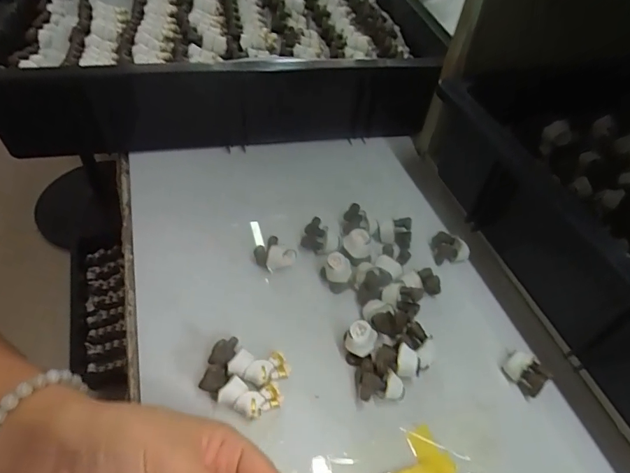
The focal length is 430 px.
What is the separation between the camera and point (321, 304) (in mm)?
334

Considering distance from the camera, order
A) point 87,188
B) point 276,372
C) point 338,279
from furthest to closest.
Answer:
point 87,188 > point 338,279 > point 276,372

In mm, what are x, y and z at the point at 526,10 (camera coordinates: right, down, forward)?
(170, -181, 344)

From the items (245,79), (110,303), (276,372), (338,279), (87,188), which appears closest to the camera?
(276,372)

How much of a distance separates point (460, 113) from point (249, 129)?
8.06 inches

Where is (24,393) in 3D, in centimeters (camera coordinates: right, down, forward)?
(-15.1, 8.2, 22.3)

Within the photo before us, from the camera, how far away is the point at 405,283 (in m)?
0.324

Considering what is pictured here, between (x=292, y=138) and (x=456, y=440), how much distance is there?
12.40 inches

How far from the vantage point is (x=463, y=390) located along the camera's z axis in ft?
0.944

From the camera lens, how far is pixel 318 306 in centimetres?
33.4

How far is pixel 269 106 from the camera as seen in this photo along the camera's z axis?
39.9 centimetres

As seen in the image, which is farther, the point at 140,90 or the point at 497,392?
the point at 140,90

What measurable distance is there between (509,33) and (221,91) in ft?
0.810

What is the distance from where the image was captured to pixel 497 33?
0.348 meters

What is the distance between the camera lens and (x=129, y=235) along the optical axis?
36.2 cm

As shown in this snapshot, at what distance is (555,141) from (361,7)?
29.9 cm

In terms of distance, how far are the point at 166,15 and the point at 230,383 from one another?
1.364 feet

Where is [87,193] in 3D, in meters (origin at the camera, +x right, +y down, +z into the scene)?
(-0.786, -0.148, 1.475)

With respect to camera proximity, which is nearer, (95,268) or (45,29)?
(45,29)

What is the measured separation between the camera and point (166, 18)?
0.470 metres

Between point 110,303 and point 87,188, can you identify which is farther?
point 87,188

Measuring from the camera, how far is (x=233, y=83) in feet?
1.203

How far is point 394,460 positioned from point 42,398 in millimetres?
199
